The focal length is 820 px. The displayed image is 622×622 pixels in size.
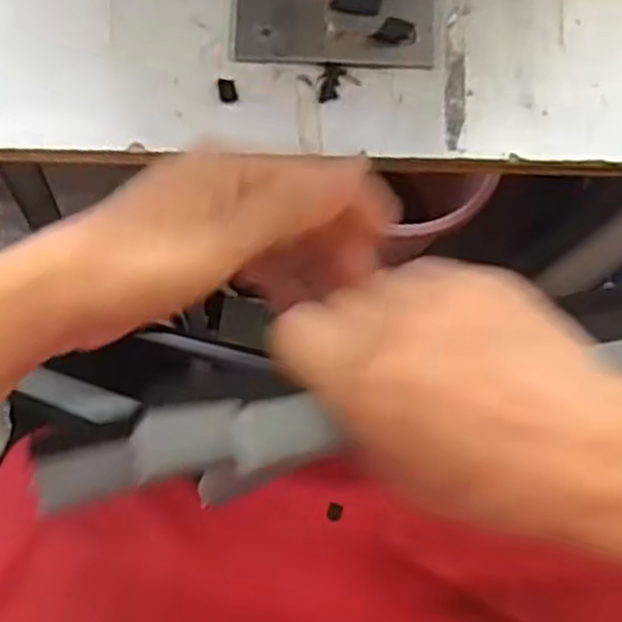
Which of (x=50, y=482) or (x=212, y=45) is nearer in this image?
(x=50, y=482)

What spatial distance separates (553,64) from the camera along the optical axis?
1.265ft

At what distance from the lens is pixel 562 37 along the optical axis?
39.0 centimetres

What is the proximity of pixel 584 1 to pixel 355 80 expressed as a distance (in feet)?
0.389

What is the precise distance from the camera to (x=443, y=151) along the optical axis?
371 mm

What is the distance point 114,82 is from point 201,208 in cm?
12.4

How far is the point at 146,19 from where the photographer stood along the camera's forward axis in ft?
1.260

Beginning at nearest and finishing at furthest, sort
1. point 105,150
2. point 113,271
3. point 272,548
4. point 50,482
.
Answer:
point 113,271 → point 50,482 → point 105,150 → point 272,548

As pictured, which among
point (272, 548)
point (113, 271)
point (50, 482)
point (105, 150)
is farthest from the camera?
point (272, 548)

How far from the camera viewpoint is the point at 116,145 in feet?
1.191

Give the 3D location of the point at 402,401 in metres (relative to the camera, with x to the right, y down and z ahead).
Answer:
(0.029, 0.029, 0.260)

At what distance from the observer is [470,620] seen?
0.447 m

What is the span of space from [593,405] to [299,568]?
0.879ft

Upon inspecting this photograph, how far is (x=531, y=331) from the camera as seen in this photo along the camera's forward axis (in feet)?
0.868

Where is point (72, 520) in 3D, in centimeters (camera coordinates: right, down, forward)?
(-13.8, 12.1, 46.5)

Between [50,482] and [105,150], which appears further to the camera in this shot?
[105,150]

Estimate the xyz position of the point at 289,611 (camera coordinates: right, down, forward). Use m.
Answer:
(-0.013, 0.169, 0.456)

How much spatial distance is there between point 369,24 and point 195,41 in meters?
0.082

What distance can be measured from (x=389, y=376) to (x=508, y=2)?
22.5cm

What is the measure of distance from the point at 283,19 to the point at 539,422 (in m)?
0.232

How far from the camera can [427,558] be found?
0.479 meters

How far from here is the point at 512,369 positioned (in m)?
0.256

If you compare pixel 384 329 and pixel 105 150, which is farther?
pixel 105 150
